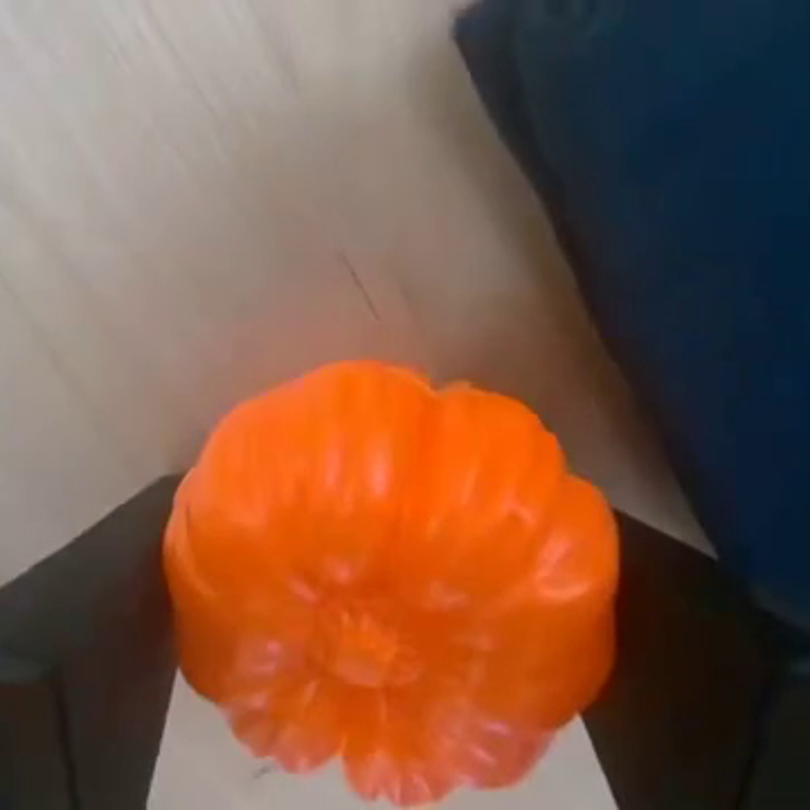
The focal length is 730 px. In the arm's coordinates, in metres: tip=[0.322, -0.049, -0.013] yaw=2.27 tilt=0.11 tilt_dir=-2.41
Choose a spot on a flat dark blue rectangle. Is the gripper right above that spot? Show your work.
Flat dark blue rectangle: pixel (802, 293)
Where the gripper would land: (372, 525)
Gap right in the picture ~ 0.046 m
Gap up in the picture ~ 0.036 m
Picture right, in the arm's axes = (cos(yaw), sin(yaw)) = (cos(2.27), sin(2.27)) = (-0.644, 0.765)
Picture up, in the arm's axes = (-sin(yaw), cos(yaw)) = (-0.765, -0.644)
Move = gap right * picture right + gap up * picture up = 0.046 * (-0.644, 0.765) + 0.036 * (-0.765, -0.644) = (-0.057, 0.012) m
Target = tip + move = (0.322, -0.049) + (-0.057, 0.012) = (0.265, -0.037) m
Distance to move = sqrt((-0.057)**2 + 0.012**2) = 0.058 m
Lined up (within 0.02 m)? 0.058 >= 0.02, so no
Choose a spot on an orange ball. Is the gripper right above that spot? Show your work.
Orange ball: pixel (388, 572)
Where the gripper would land: (372, 525)
Gap right in the picture ~ -0.002 m
Gap up in the picture ~ 0.011 m, ignoring height (the point only appears below the landing spot because of the viewpoint)
Picture right, in the arm's axes = (cos(yaw), sin(yaw)) = (cos(2.27), sin(2.27)) = (-0.644, 0.765)
Picture up, in the arm's axes = (-sin(yaw), cos(yaw)) = (-0.765, -0.644)
Move = gap right * picture right + gap up * picture up = -0.002 * (-0.644, 0.765) + 0.011 * (-0.765, -0.644) = (-0.007, -0.009) m
Target = tip + move = (0.322, -0.049) + (-0.007, -0.009) = (0.315, -0.058) m
Distance to move = sqrt((-0.007)**2 + (-0.009)**2) = 0.011 m
Lined up (within 0.02 m)? 0.011 < 0.02, so yes
